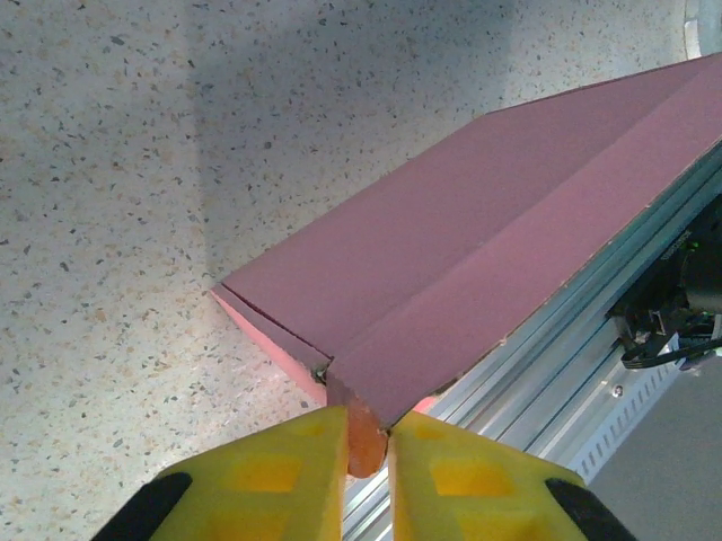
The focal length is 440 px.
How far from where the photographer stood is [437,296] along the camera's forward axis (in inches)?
4.33

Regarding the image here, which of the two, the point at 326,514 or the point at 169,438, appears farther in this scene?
the point at 169,438

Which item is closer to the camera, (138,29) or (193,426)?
(138,29)

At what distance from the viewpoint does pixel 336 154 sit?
23.4cm

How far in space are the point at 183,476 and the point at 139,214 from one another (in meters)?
0.158

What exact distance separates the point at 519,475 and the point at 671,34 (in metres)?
0.452

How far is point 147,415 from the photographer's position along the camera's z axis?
7.94 inches

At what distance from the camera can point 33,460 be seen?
0.182m

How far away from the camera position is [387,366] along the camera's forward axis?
0.098 m

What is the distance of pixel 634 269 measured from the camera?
380 mm

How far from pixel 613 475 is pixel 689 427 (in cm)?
12.4

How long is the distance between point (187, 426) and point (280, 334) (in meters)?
0.116

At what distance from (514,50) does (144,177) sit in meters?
0.242

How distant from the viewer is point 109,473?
19.7cm

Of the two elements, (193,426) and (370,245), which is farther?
(193,426)

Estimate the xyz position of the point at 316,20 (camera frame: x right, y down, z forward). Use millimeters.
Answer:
(-23, -127, 222)

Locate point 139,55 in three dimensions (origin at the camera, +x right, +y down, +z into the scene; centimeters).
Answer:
(-9.5, -9.2, 18.7)

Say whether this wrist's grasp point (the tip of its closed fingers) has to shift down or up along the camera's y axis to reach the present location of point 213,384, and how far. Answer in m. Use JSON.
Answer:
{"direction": "down", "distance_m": 0.022}

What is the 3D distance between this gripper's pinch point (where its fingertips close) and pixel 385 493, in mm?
208

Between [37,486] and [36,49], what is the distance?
0.179m

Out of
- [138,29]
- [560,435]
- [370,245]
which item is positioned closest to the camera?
[370,245]

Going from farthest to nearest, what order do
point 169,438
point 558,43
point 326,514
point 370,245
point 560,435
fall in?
point 560,435
point 558,43
point 169,438
point 370,245
point 326,514

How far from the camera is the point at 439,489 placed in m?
0.070

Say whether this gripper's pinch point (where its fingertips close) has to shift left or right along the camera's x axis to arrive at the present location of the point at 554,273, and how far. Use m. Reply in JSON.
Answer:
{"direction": "right", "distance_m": 0.048}

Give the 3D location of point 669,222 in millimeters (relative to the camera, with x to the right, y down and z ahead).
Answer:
(285, -44, 401)

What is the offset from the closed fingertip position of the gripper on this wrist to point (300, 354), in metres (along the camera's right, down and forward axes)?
(-0.017, -0.012, 0.021)

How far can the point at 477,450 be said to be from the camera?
7.0 cm
